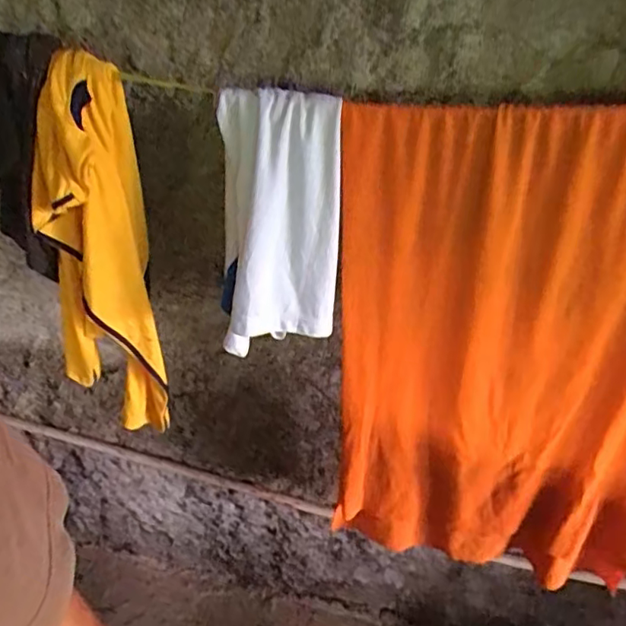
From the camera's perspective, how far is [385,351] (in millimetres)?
936

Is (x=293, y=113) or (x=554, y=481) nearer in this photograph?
(x=293, y=113)

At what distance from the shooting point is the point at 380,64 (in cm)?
83.6

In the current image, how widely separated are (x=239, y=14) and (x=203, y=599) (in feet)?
4.341

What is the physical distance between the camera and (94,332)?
0.929 m

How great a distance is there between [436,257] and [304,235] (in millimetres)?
184

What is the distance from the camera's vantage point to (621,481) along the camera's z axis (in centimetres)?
90.9

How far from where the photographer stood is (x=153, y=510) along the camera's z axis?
142.5 centimetres

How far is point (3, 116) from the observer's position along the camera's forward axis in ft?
2.519

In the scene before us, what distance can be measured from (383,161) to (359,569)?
1003 millimetres

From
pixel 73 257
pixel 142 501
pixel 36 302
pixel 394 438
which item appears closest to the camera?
pixel 73 257

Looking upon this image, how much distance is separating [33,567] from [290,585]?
49.58 inches

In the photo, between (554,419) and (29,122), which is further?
(554,419)

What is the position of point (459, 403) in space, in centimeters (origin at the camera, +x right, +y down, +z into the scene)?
(22.3, 13.7, 92.7)

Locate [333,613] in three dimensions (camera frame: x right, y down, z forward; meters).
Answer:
(0.049, 0.725, 1.474)

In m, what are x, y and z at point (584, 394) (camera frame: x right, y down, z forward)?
(0.383, 0.115, 0.865)

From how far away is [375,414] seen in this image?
0.972m

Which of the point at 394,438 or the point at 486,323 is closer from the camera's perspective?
the point at 486,323

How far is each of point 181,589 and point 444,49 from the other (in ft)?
4.454

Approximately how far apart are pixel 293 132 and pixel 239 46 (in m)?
0.198

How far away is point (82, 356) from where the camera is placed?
0.957 m

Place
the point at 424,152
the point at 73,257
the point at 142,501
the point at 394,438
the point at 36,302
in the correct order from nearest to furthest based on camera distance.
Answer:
the point at 424,152 < the point at 73,257 < the point at 394,438 < the point at 36,302 < the point at 142,501

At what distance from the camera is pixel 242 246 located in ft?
2.683
